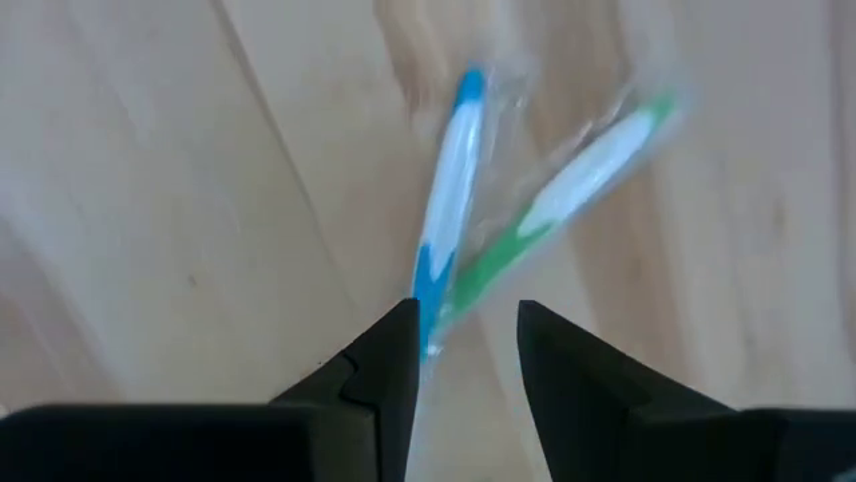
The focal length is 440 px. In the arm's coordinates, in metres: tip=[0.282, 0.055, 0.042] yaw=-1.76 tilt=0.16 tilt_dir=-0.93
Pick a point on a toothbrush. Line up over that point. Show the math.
Toothbrush: pixel (447, 209)
Where the gripper would land: (442, 258)
Error right in the image: about 0.002 m
Error up in the image: about 0.018 m
Image right, in the arm's axes = (cos(yaw), sin(yaw)) = (cos(-1.76), sin(-1.76)) = (-0.188, -0.982)
Image up, in the arm's axes = (-sin(yaw), cos(yaw)) = (0.982, -0.188)
Move = error right * image right + error up * image up = 0.002 * (-0.188, -0.982) + 0.018 * (0.982, -0.188) = (0.017, -0.005) m
Goal = tip + move = (0.282, 0.055) + (0.017, -0.005) = (0.299, 0.050) m
Distance to move = sqrt(0.017^2 + (-0.005)^2) = 0.018 m
Lined up already (within 0.02 m)? 0.018 < 0.02, so yes
